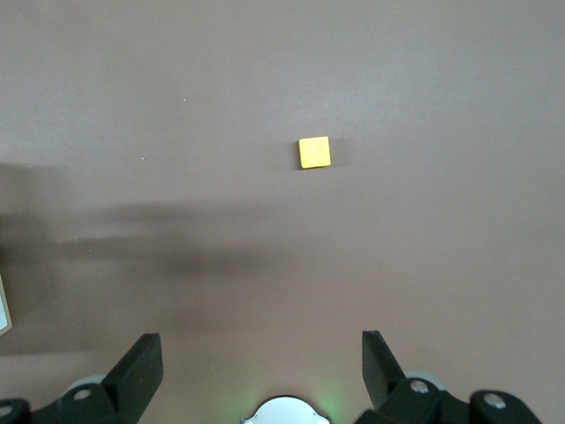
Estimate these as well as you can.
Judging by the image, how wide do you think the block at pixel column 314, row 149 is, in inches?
2.0 in

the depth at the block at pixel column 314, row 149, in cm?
59.8 cm

